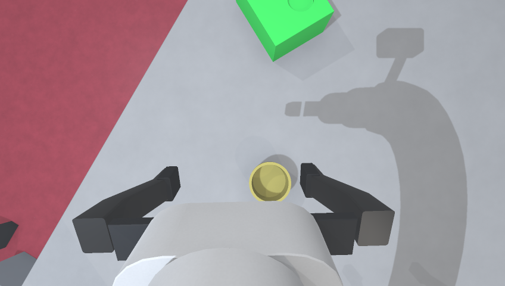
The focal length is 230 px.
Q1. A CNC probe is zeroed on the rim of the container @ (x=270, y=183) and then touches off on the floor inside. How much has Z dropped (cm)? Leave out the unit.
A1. 3.1

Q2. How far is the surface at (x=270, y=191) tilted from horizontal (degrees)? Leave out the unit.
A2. 0

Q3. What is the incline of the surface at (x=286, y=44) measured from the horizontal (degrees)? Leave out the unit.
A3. 90

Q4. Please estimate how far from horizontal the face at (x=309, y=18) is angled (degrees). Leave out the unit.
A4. 0

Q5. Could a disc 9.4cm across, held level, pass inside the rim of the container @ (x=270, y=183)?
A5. No

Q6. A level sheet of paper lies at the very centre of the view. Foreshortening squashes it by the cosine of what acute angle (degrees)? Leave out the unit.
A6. 2

